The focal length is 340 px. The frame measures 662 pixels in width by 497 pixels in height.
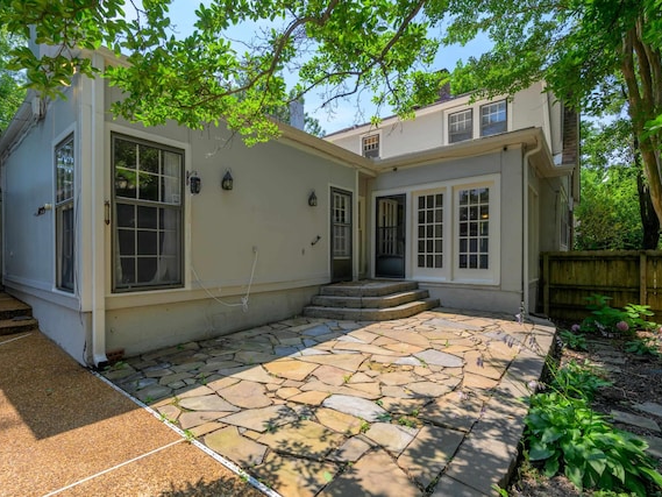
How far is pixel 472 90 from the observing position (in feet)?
25.8

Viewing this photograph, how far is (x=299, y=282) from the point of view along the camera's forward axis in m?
6.51

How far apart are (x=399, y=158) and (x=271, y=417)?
6.31m

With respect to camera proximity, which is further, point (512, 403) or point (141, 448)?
point (512, 403)

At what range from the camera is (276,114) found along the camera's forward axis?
18.7 feet

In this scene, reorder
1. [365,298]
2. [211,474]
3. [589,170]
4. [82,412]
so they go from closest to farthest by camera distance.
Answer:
[211,474] → [82,412] → [365,298] → [589,170]

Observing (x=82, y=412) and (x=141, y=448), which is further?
(x=82, y=412)

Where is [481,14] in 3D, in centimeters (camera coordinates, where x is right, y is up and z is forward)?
(272, 427, 639)

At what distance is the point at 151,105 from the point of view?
3.14 metres

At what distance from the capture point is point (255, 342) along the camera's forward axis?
4.76 meters

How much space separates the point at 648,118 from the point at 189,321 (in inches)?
241

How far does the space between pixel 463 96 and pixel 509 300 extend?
7.40 m

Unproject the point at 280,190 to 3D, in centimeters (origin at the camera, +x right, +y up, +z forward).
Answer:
(-91, 105, 614)

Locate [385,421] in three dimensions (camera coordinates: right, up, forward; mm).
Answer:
(406, -1308, 2611)

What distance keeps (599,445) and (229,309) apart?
4.46 metres

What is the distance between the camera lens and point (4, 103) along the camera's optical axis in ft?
32.7

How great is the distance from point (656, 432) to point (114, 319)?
5.27m

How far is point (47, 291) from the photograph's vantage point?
4.64 metres

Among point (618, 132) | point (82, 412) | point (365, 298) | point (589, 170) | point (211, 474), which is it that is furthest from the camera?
point (589, 170)

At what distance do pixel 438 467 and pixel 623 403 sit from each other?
2.49m

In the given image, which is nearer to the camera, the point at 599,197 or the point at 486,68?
the point at 486,68

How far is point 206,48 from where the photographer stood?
2.93m

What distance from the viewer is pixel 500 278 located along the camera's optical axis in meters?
6.61
